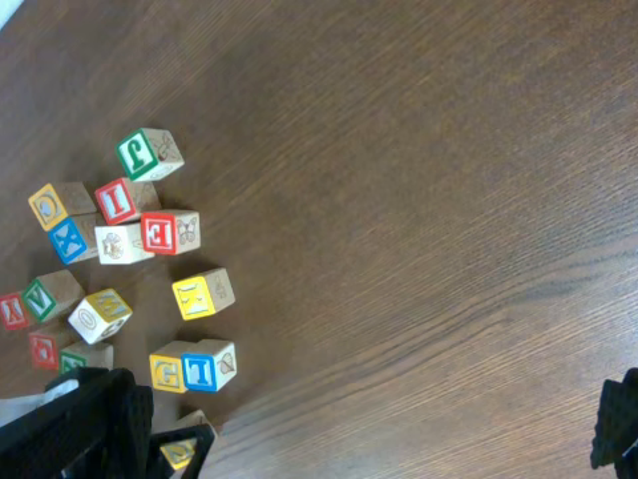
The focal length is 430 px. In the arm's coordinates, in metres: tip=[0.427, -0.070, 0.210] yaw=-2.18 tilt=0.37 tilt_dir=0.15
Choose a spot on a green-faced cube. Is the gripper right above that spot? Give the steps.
Green-faced cube: pixel (148, 152)
Going straight down, the gripper lands at: (434, 241)
Gap right in the picture ≈ -0.206 m
Gap up in the picture ≈ 0.061 m
Picture right, in the arm's axes = (cos(yaw), sin(yaw)) = (cos(-2.18), sin(-2.18)) = (-0.572, -0.820)
Picture up, in the arm's axes = (-sin(yaw), cos(yaw)) = (0.820, -0.572)
Move = gap right × picture right + gap up × picture up = -0.206 × (-0.572, -0.820) + 0.061 × (0.820, -0.572) = (0.168, 0.134) m
Goal = tip + move = (0.427, -0.070) + (0.168, 0.134) = (0.595, 0.064) m
Length of the move = √(0.168² + 0.134²) = 0.215 m
Lined up (within 0.02 m)? 0.215 ≥ 0.02, so no
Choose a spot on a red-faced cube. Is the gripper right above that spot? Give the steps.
Red-faced cube: pixel (168, 225)
Going straight down, the gripper lands at: (434, 241)
Gap right in the picture ≈ -0.193 m
Gap up in the picture ≈ 0.008 m
Picture right, in the arm's axes = (cos(yaw), sin(yaw)) = (cos(-2.18), sin(-2.18)) = (-0.572, -0.820)
Picture up, in the arm's axes = (-sin(yaw), cos(yaw)) = (0.820, -0.572)
Move = gap right × picture right + gap up × picture up = -0.193 × (-0.572, -0.820) + 0.008 × (0.820, -0.572) = (0.117, 0.154) m
Goal = tip + move = (0.427, -0.070) + (0.117, 0.154) = (0.544, 0.084) m
Length of the move = √(0.117² + 0.154²) = 0.193 m
Lined up (within 0.02 m)? 0.193 ≥ 0.02, so no
